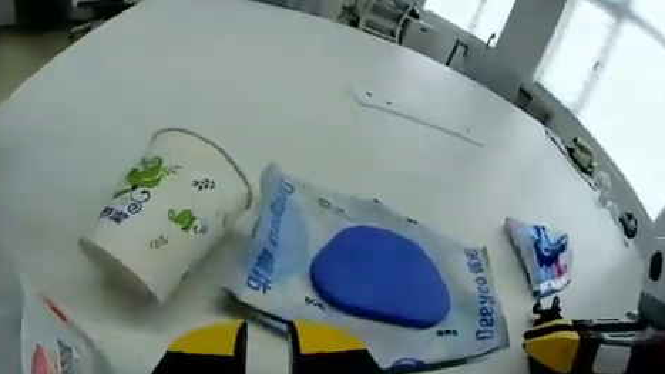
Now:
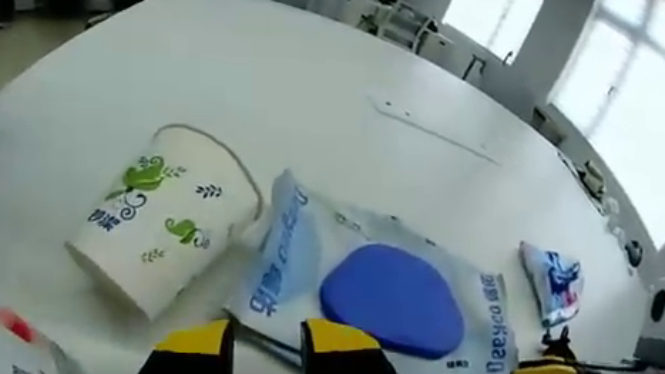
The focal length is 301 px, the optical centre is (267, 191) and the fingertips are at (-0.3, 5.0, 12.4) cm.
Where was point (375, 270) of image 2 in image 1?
[360, 249]
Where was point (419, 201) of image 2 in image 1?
[402, 184]
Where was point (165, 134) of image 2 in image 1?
[162, 137]
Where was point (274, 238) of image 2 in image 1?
[264, 225]
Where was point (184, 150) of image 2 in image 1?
[179, 150]
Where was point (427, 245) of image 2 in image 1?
[409, 224]
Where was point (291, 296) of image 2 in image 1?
[283, 275]
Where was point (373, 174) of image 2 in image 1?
[356, 161]
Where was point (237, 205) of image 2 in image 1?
[229, 196]
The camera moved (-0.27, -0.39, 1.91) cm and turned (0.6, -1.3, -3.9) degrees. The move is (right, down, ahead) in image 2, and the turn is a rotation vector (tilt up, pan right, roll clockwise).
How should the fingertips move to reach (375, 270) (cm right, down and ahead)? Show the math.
Same point in image 1: (360, 249)
Lens distortion: too large to triangulate
Depth by eye ~ 17.7 cm
Right of the camera ~ 6.8 cm
Down from the camera ~ 5.1 cm
Offset = (right, down, depth) - fingertips = (6.8, 5.1, 17.7) - (-0.3, 5.0, 12.4) = (7.1, 0.1, 5.3) cm
Would closing now pinch that exact spot? no
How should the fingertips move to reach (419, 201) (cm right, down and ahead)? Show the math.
Same point in image 1: (402, 184)
Lens distortion: too large to triangulate
Depth by eye ~ 26.7 cm
Right of the camera ~ 14.8 cm
Down from the camera ~ 1.0 cm
Offset = (right, down, depth) - fingertips = (14.8, 1.0, 26.7) - (-0.3, 5.0, 12.4) = (15.1, -4.0, 14.3) cm
Would closing now pinch that exact spot? no
